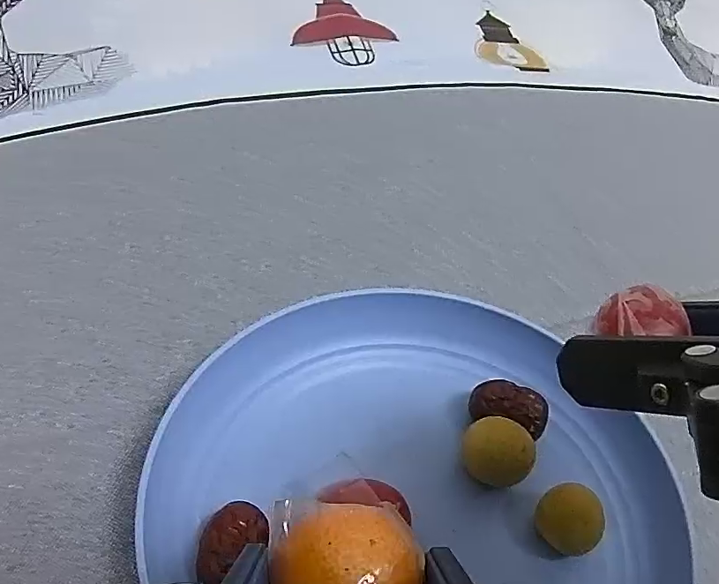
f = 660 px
The point at (270, 267) or the point at (641, 520): which one is nearer the camera?
The point at (641, 520)
Depth estimate for the point at (110, 285), please. In metres, please.
0.281 meters
Determine whether the point at (677, 240) is positioned at a distance of less than 0.3 meters from the camera. (yes/no)
No
Range to the point at (489, 413) in metres?
0.247 meters
